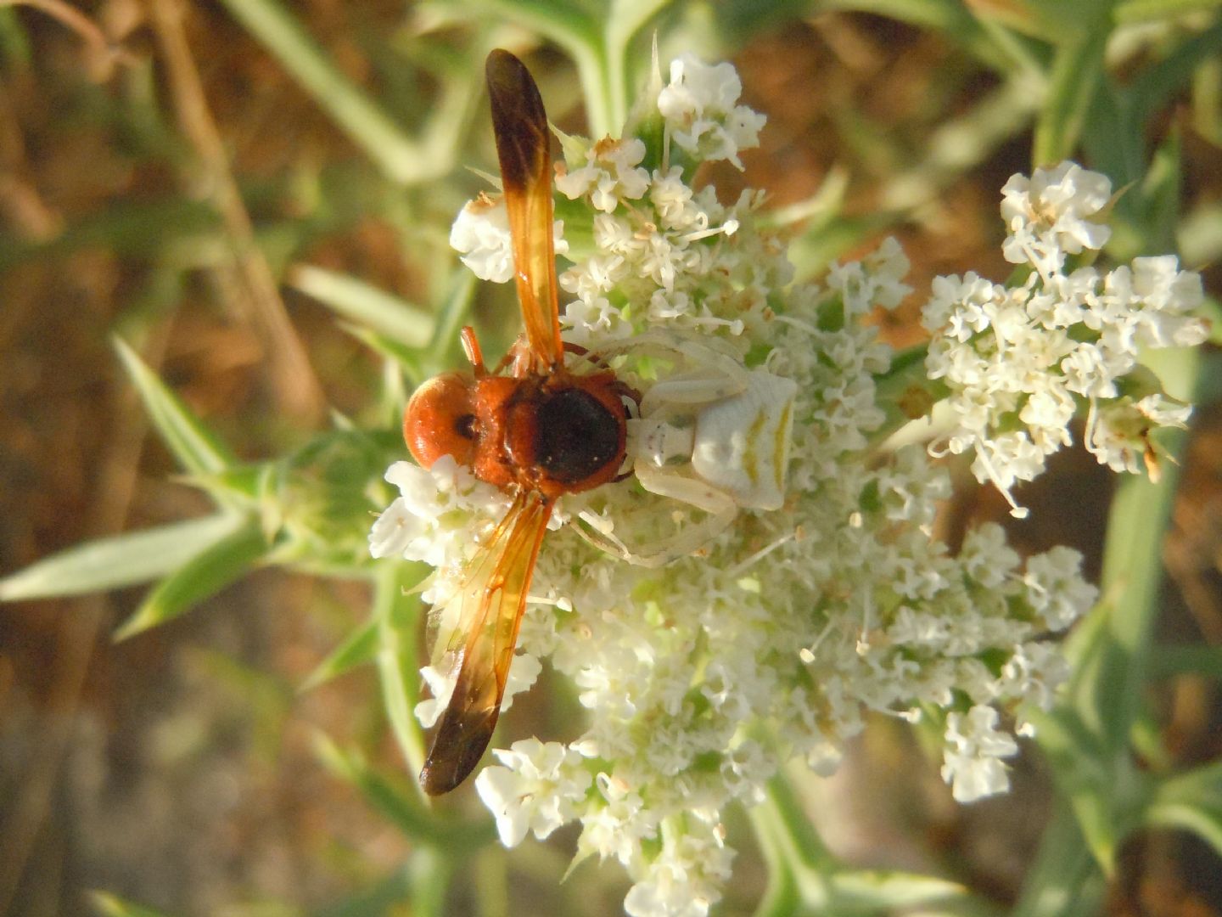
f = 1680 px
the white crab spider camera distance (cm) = 6.6
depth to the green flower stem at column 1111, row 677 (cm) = 7.9
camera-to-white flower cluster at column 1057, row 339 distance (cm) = 6.6
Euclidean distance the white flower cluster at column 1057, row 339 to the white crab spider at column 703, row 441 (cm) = 1.4
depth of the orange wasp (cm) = 6.5
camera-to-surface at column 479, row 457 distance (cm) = 6.6
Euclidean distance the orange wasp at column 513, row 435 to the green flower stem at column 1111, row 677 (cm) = 3.3
